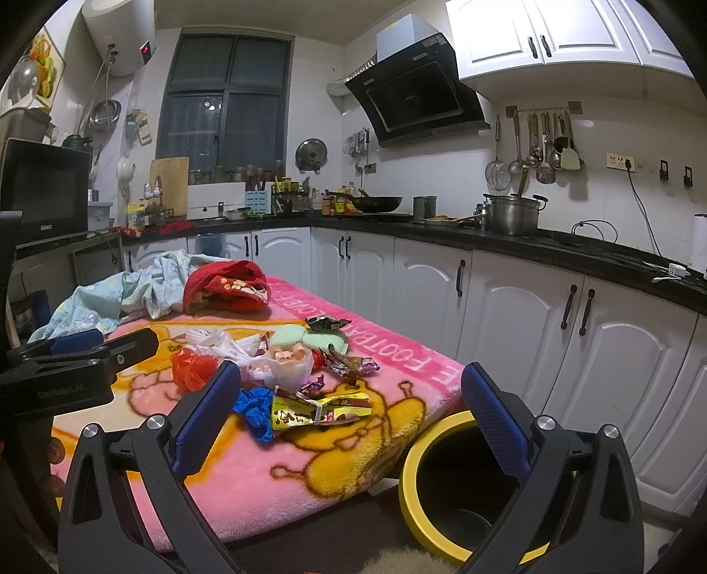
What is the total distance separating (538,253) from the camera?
2.021 feet

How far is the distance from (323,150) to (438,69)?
137.5 cm

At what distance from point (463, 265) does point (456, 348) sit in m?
0.308

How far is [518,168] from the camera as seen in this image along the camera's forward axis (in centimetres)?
105.1

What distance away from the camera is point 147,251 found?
4.077ft

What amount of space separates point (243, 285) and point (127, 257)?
4.072 feet

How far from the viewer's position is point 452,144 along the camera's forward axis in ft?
4.484

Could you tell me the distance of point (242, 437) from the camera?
25.3 cm

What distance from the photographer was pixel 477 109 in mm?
1057

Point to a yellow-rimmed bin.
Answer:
(446, 486)

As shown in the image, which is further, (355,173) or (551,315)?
(355,173)

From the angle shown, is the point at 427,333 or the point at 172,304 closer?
the point at 172,304

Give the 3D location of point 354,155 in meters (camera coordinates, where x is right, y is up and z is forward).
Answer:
(0.027, 1.184, 2.184)

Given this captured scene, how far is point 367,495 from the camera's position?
0.843 feet

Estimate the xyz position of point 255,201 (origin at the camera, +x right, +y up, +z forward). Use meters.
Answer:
(-0.787, 0.724, 2.050)

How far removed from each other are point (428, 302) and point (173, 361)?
0.911 metres

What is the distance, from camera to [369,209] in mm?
1544

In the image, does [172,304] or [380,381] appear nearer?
[380,381]
